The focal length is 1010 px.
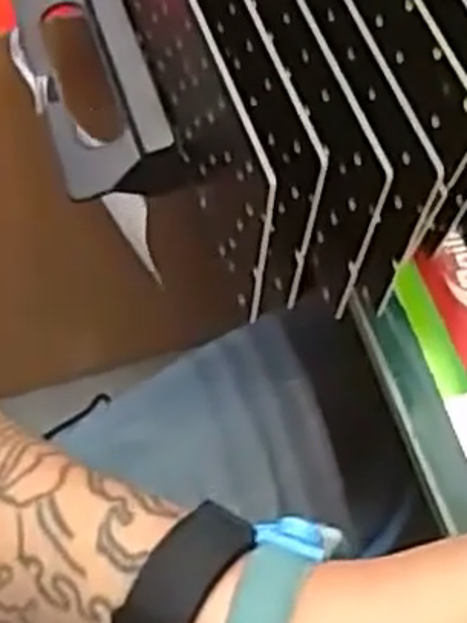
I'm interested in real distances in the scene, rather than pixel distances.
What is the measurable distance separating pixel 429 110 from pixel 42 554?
0.194m

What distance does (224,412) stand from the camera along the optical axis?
58.4cm

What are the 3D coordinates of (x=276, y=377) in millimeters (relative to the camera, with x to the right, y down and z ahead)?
(25, 37, 582)

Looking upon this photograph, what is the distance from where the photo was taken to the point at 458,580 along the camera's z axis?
30.5 centimetres

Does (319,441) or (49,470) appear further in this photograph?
(319,441)

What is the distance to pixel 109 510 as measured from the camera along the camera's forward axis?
34.3 centimetres

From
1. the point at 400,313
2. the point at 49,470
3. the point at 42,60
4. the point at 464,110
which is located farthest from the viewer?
the point at 42,60

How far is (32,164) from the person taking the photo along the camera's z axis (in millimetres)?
794

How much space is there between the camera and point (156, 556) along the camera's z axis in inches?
12.97

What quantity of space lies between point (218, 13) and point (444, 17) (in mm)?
83

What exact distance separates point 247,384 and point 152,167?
7.56 inches

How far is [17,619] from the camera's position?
351mm

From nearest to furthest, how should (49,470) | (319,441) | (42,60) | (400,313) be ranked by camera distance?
(49,470)
(400,313)
(42,60)
(319,441)

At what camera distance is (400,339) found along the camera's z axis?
0.407 m

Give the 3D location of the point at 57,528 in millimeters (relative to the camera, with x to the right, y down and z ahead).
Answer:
(-56, 69, 342)

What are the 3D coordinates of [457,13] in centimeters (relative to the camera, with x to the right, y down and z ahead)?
(7.7, -10.3, 33.9)

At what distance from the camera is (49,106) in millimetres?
462

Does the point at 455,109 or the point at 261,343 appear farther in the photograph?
the point at 261,343

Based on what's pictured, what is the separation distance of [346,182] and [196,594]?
0.140 m

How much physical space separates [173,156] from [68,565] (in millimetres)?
173

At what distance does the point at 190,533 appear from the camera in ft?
1.095

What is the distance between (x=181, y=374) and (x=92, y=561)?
282mm

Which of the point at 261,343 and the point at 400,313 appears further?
the point at 261,343
